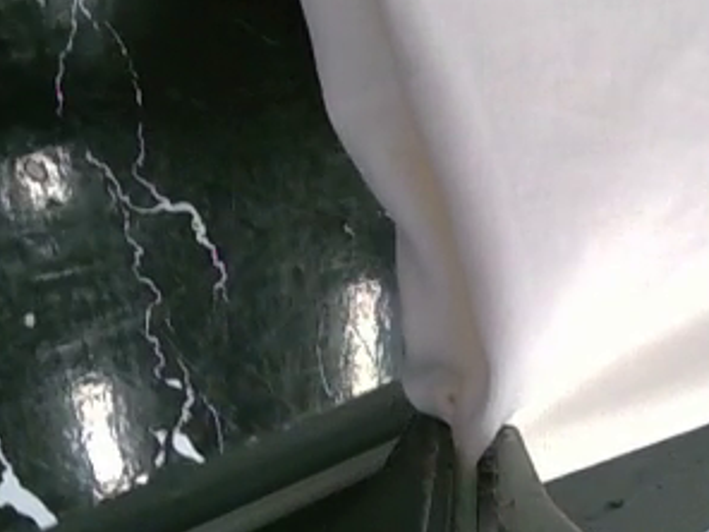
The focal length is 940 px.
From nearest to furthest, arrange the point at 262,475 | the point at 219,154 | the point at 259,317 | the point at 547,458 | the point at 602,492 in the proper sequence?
the point at 547,458 < the point at 219,154 < the point at 259,317 < the point at 262,475 < the point at 602,492

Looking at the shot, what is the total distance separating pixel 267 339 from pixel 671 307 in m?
0.10

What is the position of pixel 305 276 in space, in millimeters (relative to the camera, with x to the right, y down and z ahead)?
(-10, 3, 213)

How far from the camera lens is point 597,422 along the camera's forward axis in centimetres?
15.4

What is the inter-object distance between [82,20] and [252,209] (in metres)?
0.05

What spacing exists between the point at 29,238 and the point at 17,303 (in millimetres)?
13

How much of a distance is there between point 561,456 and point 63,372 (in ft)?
0.33

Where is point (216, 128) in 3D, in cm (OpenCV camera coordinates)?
(-2.5, -2.6, 18.3)

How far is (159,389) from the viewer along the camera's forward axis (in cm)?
20.6

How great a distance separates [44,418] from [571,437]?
4.21 inches

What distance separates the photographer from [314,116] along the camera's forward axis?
0.19 metres

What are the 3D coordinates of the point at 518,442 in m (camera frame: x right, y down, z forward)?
(0.023, 0.024, 0.126)

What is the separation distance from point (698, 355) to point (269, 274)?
9.3cm

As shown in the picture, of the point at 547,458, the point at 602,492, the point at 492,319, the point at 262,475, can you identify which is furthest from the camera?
the point at 602,492

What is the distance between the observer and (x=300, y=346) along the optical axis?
222mm

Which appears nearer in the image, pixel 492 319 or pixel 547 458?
pixel 492 319

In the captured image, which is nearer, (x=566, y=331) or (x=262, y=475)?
(x=566, y=331)

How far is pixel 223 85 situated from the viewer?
0.18 metres

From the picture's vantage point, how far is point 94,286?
186 millimetres

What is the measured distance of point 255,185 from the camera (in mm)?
194

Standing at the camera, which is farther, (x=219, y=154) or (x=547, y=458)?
(x=219, y=154)

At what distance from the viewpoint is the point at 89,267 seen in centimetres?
18.3

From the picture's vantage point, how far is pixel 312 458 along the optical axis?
0.25m
